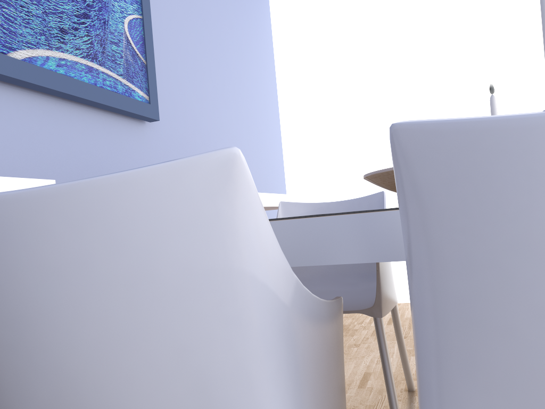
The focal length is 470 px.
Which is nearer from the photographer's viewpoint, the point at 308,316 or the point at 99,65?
the point at 308,316

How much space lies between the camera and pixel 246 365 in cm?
46

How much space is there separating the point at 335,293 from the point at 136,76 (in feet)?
3.88

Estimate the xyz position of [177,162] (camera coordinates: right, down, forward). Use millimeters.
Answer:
(-86, -38, 429)

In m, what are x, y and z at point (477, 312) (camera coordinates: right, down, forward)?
(0.16, 0.08, 0.37)

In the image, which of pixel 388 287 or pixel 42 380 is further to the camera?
pixel 388 287

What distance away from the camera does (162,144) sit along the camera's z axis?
86.7 inches

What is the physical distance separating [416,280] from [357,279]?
4.77 feet

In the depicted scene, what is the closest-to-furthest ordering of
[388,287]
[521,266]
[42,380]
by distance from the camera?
[521,266], [42,380], [388,287]

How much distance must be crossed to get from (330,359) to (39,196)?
42 cm

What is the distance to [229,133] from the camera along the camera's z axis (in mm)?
2932

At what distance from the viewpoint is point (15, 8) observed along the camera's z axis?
4.57 feet

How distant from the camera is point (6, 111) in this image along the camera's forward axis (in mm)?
1413

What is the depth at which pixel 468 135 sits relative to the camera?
0.35m

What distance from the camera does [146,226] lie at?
0.43 meters

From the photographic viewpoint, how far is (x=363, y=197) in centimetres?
190

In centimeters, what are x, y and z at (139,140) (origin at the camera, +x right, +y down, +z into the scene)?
(-57, -28, 203)

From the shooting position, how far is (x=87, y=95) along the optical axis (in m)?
1.65

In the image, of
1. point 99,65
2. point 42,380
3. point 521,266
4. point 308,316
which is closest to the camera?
point 521,266

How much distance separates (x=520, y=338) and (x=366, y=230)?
0.30 metres

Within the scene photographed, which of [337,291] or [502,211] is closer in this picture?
[502,211]

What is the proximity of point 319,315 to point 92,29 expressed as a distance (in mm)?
1518

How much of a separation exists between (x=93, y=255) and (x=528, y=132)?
1.22 feet
